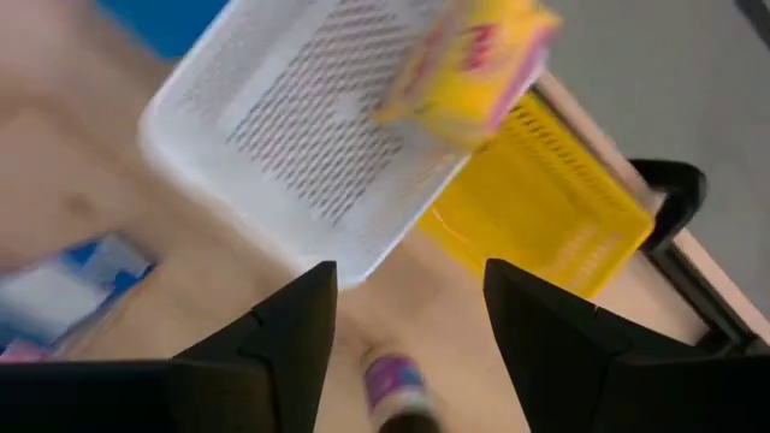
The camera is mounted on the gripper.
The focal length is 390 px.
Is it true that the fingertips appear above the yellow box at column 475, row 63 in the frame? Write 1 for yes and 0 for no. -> 0
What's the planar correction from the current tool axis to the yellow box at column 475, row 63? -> 3.1 centimeters to the right / 5.9 centimeters up
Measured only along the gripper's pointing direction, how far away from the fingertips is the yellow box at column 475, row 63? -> 9.1 centimeters
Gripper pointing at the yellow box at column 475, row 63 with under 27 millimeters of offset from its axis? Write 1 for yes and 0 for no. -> 0
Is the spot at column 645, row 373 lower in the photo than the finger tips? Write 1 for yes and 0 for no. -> 1
